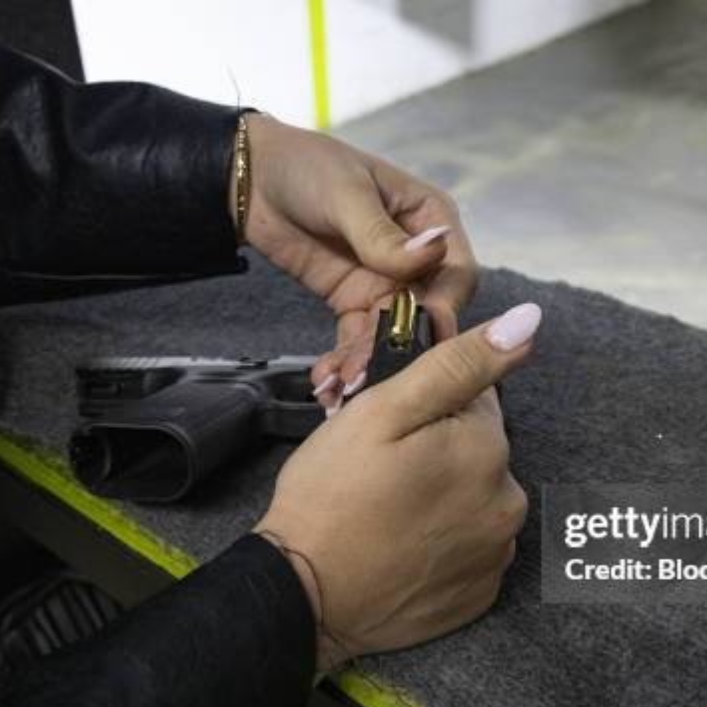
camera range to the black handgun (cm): 52
